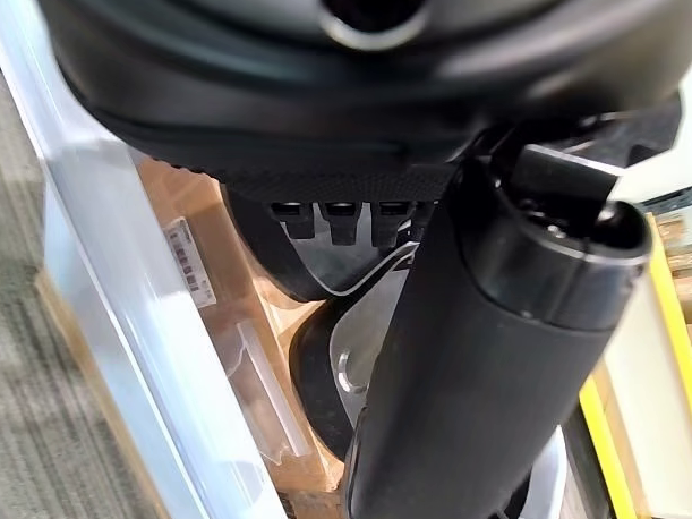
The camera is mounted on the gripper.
[request] The point at (109, 8) — depth? Roughly is fine.
[reply] About 4 centimeters.
[request] hey which is further back, the point at (548, 403) or the point at (318, 426)
[reply] The point at (318, 426).
[request] Taking depth into account, what's the distance between the point at (172, 183) and the point at (548, 403)? Roughly is fine.
[reply] About 31 centimeters.
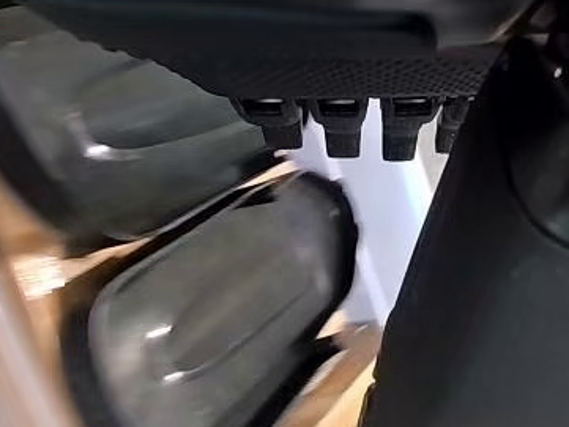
[request] The point at (185, 218) — depth? Roughly is fine.
[reply] About 31 centimeters.
[request] hey which is further back, the point at (517, 361) or the point at (210, 167)
[reply] The point at (210, 167).
[request] Taking depth into account, what's the distance between the point at (185, 218) and the point at (393, 374)? Roughly is fine.
[reply] About 24 centimeters.
